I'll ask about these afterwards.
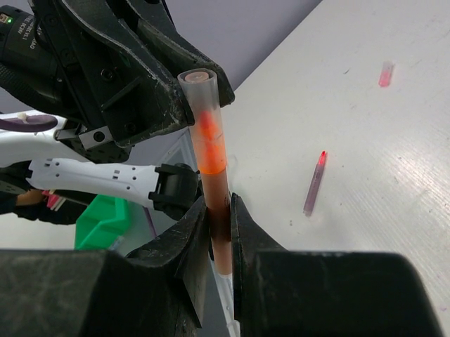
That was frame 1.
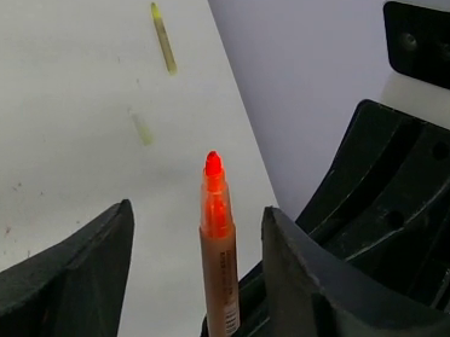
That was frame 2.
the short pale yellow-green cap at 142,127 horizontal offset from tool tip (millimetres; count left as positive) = +85
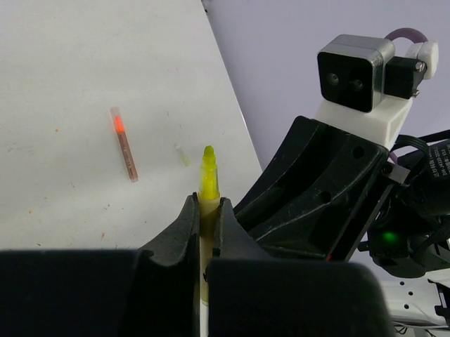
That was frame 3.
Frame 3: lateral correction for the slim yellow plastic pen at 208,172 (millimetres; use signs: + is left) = +1
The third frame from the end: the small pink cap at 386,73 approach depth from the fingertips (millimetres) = 307
